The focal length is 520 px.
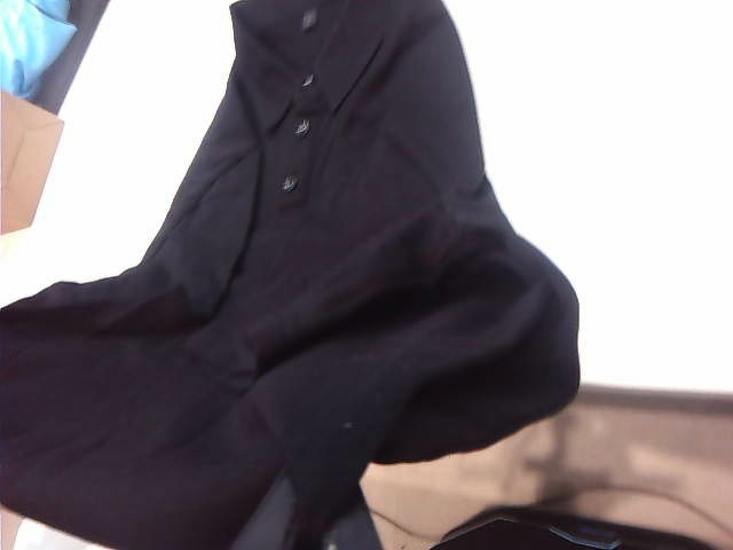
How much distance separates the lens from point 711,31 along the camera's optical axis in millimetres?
237

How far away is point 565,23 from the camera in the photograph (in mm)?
283

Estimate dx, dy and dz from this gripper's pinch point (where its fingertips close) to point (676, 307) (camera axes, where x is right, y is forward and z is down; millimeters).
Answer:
(133, 119, -23)

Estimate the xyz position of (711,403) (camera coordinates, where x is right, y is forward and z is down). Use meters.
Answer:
(0.129, 0.198, 0.050)

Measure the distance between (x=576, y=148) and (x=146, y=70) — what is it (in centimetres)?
53.1

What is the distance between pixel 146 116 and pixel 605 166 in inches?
19.50

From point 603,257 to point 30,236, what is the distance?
0.706 meters

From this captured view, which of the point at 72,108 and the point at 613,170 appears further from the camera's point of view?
the point at 72,108

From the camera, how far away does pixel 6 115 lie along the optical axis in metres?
0.696

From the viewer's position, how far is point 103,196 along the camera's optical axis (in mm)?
577

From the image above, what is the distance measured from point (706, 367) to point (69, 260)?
0.606 meters

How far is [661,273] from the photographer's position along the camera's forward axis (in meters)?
0.222

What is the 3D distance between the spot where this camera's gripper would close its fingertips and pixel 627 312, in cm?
17.7

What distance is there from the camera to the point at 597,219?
0.803ft

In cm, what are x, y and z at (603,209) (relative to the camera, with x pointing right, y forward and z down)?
(10.8, 24.5, -3.0)

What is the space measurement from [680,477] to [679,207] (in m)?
0.110

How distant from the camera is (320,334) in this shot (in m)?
0.259

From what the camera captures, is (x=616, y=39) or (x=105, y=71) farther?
(x=105, y=71)

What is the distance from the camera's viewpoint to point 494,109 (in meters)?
0.292

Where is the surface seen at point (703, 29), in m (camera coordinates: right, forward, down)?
(0.153, 0.240, -0.113)

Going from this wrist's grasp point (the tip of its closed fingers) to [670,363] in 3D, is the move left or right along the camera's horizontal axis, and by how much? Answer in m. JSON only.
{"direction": "right", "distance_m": 0.128}

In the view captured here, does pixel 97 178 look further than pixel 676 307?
Yes

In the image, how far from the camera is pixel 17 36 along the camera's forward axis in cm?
80.1

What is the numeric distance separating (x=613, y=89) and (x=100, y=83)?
0.656m
